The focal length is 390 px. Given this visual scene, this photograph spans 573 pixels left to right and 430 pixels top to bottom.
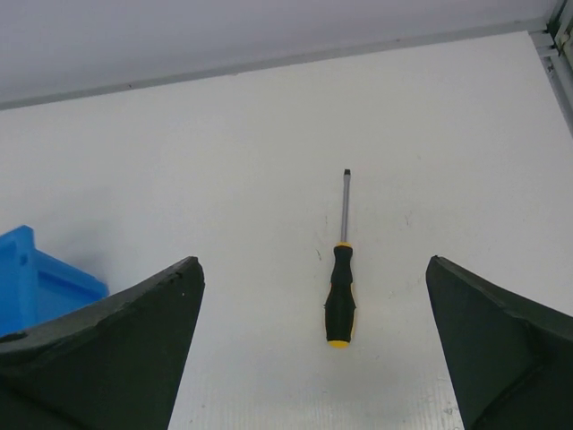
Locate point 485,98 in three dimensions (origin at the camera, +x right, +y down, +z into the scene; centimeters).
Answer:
(24.4, -14.2, 45.3)

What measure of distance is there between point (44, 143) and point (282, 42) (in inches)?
14.45

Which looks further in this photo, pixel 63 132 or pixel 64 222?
pixel 63 132

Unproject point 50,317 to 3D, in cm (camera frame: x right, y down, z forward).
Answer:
(-20.5, 9.0, 35.5)

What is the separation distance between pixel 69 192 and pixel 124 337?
50.2cm

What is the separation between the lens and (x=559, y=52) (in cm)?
47.8

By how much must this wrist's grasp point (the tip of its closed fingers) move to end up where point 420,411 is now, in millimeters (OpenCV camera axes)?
(105, 154, 178)

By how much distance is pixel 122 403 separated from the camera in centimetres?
9.2

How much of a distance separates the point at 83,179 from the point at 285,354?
357mm

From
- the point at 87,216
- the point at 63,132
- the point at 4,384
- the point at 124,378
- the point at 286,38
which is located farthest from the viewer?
the point at 63,132

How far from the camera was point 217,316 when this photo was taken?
1.340ft

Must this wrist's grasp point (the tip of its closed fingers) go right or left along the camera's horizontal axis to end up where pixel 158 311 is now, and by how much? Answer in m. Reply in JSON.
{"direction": "left", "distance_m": 0.048}

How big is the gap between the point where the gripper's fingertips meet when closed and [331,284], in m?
0.24

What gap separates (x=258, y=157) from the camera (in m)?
0.49

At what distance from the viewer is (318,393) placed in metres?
0.35

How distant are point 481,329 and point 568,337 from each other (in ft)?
0.10

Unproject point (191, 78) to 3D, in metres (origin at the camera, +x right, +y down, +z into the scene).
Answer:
(-0.138, -0.201, 0.584)

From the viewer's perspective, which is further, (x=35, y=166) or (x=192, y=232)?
(x=35, y=166)

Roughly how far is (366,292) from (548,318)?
307mm

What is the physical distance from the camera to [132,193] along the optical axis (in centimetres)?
50.5

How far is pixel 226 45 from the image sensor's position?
0.55 meters

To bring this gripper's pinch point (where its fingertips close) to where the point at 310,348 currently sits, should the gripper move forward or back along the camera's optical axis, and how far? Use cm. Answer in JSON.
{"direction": "forward", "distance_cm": 22.4}

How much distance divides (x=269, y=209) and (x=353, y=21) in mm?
283

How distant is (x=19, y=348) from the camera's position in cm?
6.7

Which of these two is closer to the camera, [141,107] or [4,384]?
[4,384]

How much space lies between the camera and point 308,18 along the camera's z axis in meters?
0.51

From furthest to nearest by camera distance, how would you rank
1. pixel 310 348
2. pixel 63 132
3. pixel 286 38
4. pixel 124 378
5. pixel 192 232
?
pixel 63 132
pixel 286 38
pixel 192 232
pixel 310 348
pixel 124 378
